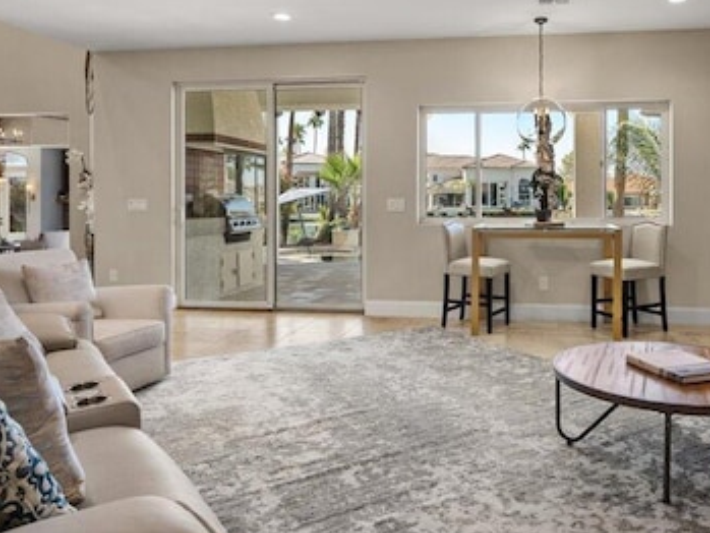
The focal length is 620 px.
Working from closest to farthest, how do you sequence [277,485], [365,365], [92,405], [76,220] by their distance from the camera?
[92,405], [277,485], [365,365], [76,220]

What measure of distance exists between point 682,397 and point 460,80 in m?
4.19

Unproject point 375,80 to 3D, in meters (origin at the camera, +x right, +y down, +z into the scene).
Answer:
(0.21, -1.81, 5.89)

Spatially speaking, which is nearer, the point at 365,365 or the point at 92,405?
the point at 92,405

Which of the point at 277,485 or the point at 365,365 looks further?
the point at 365,365

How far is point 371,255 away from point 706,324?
3136mm

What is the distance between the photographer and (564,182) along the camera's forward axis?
5.60m

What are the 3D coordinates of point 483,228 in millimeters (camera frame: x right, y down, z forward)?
(1071, -314, 5002)

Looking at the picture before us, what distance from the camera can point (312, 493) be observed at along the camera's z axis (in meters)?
2.49

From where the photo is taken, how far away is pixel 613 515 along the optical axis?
2154 millimetres

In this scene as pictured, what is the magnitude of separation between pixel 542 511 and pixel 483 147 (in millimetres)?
4142

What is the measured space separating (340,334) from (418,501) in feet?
9.55

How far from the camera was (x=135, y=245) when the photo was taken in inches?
262

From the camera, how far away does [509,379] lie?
3.78 metres

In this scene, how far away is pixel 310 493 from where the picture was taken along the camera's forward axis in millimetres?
2487

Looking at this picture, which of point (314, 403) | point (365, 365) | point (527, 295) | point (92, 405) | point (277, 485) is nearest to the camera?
point (92, 405)

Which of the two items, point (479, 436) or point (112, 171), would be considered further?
point (112, 171)

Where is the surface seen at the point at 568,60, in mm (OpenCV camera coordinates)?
(1977, -1907, 5364)

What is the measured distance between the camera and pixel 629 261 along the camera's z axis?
16.4 ft

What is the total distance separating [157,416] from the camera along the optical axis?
135 inches

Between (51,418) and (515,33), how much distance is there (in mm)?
5046

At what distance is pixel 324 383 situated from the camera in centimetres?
389

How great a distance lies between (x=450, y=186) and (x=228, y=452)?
3.74 metres
